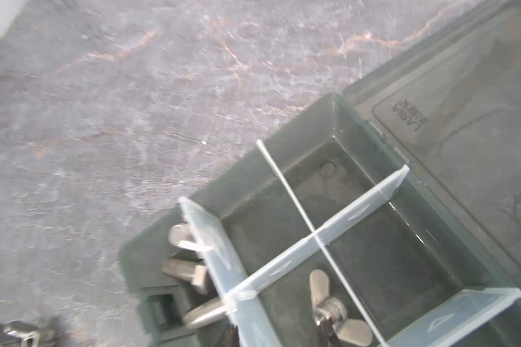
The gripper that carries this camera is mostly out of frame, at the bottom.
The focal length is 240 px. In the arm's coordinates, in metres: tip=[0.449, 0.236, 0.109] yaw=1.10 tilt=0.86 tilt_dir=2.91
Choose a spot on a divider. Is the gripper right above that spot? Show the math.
Divider: at (217, 241)
Where the gripper would land: (305, 323)
Gap right in the image ≈ -0.058 m
Gap up in the image ≈ 0.054 m
Image right, in the arm's axes = (cos(yaw), sin(yaw)) = (cos(1.10), sin(1.10)) = (0.454, 0.891)
Image up, in the arm's axes = (-sin(yaw), cos(yaw)) = (-0.891, 0.454)
Move = gap right * image right + gap up * image up = -0.058 * (0.454, 0.891) + 0.054 * (-0.891, 0.454) = (-0.074, -0.027) m
Goal = tip + move = (0.449, 0.236) + (-0.074, -0.027) = (0.375, 0.209) m
Length of the move = sqrt((-0.074)^2 + (-0.027)^2) = 0.079 m
Lined up (within 0.02 m)? 0.079 >= 0.02, so no
